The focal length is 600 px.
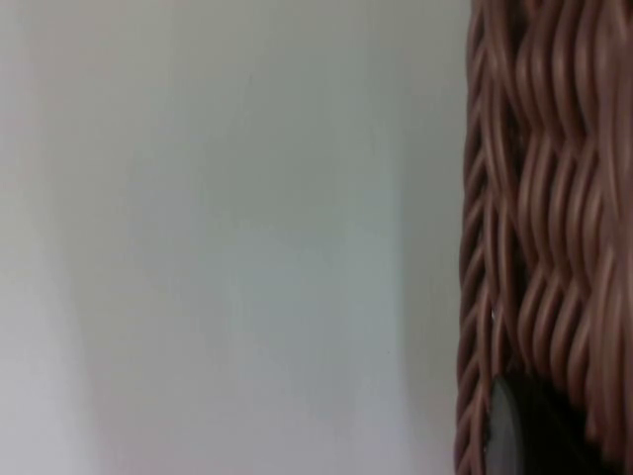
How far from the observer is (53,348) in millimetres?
202

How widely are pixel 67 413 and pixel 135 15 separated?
0.133 metres

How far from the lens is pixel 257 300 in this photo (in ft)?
0.750

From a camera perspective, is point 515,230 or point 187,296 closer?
point 515,230

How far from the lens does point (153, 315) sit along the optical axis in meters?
0.214

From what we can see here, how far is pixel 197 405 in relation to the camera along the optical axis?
0.225 meters

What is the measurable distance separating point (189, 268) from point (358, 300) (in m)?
0.068

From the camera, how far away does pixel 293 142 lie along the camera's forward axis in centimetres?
22.2

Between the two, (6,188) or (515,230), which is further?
(6,188)

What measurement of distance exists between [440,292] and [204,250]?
0.337 ft

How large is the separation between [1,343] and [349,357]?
0.125m

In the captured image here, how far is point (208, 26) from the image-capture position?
206 mm

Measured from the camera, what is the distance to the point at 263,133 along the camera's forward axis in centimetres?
21.8

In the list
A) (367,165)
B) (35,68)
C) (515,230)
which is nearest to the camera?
(515,230)

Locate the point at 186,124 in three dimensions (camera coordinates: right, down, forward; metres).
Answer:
(-0.046, -0.043, 0.208)

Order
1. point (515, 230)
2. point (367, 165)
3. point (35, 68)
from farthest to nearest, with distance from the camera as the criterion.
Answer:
point (367, 165) → point (35, 68) → point (515, 230)

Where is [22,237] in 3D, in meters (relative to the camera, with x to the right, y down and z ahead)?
(-0.094, -0.004, 0.192)

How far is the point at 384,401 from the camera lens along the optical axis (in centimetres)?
25.8

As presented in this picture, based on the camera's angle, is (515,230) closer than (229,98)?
Yes

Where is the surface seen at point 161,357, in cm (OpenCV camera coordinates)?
(-5.7, 3.9, 21.7)

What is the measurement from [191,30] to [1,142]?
0.070 m

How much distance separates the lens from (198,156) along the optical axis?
0.212m

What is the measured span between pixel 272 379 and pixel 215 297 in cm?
4.1
